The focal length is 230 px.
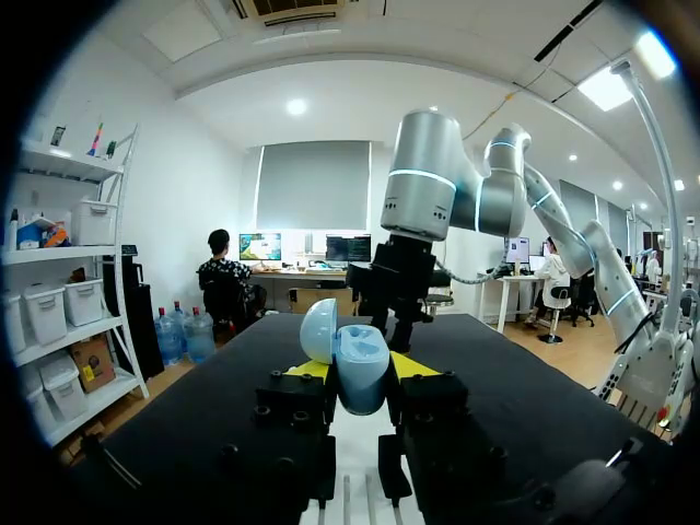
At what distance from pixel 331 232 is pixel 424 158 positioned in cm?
268.4

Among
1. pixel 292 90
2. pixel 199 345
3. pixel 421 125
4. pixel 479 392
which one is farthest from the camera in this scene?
pixel 292 90

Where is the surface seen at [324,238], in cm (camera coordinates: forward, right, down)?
(290.0, -46.7, -35.7)

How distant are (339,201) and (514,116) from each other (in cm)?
238.6

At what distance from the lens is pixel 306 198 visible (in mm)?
2864

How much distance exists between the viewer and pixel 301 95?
5.746ft

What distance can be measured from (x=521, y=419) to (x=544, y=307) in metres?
2.824

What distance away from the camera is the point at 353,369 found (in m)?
0.096

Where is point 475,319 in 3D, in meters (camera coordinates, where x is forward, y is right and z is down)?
(0.654, 0.362, 0.168)

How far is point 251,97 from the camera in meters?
1.638

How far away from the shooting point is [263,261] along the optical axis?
8.698ft

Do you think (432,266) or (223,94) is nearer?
(432,266)

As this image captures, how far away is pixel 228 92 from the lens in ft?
4.769

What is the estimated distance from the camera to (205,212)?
7.135 feet

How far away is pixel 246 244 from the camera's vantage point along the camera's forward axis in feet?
8.609

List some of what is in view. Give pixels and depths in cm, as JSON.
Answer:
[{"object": "case", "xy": [361, 370], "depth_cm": 9.6}]

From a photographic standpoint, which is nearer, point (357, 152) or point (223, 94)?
point (223, 94)

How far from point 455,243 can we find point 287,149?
104.22 inches
